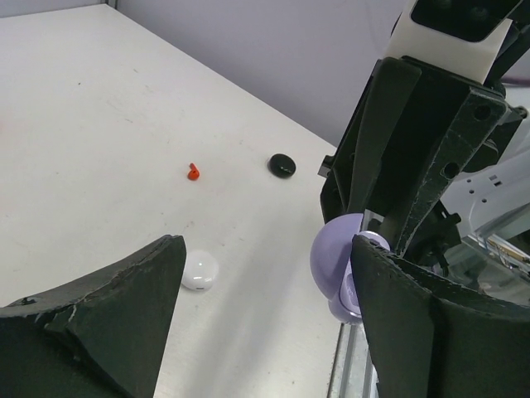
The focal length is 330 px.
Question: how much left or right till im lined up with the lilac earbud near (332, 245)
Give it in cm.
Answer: 3.2 cm right.

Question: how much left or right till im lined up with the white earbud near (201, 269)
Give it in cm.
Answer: 7.4 cm left.

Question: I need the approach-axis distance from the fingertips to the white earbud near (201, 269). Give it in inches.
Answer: ~3.8 in.

